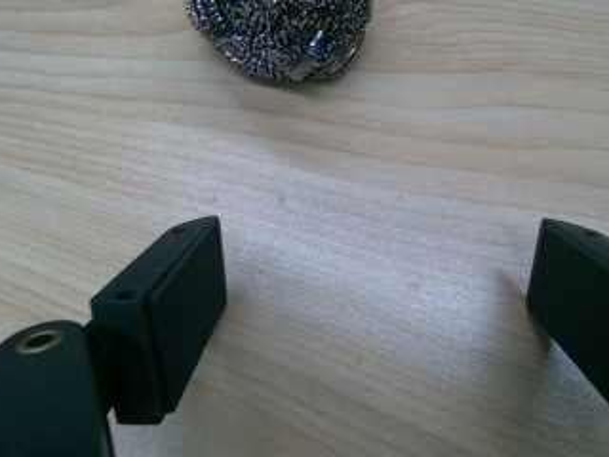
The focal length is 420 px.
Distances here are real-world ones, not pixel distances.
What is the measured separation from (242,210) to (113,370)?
61 mm

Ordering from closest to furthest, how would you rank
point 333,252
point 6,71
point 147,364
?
point 147,364, point 333,252, point 6,71

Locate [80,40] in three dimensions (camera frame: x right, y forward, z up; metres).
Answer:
(-0.080, 0.156, 0.068)

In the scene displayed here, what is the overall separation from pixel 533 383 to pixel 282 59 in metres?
0.11

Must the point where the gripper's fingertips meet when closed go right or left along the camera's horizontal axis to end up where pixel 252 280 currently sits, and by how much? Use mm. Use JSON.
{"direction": "left", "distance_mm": 32}

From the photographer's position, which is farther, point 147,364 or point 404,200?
point 404,200

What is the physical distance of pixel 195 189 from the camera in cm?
12.3

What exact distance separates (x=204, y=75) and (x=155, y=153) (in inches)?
1.34

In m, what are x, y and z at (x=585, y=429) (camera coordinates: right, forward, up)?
(0.062, 0.086, -0.045)

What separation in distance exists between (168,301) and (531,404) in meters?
0.08

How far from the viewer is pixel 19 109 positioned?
0.14m

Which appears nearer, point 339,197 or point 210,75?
point 339,197

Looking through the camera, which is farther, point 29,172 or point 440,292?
point 29,172

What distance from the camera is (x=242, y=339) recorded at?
102 millimetres

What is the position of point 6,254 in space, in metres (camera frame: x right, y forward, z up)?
(-0.080, 0.118, -0.007)

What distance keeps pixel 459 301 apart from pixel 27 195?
125 mm

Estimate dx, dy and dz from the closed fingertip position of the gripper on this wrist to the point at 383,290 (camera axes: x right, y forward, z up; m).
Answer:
(0.001, -0.007, -0.009)

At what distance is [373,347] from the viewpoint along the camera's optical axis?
98mm

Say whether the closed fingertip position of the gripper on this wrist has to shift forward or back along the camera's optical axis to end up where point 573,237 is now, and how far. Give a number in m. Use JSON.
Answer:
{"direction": "back", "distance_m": 0.037}

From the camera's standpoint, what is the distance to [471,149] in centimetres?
12.2

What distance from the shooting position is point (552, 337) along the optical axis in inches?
3.41

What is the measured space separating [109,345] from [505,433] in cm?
8.1

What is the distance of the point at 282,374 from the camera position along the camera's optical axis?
0.319 ft

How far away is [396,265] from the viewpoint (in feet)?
0.35

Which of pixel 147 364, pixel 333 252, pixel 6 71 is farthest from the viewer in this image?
pixel 6 71

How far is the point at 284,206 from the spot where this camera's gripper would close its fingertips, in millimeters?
28

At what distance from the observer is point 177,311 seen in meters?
0.07
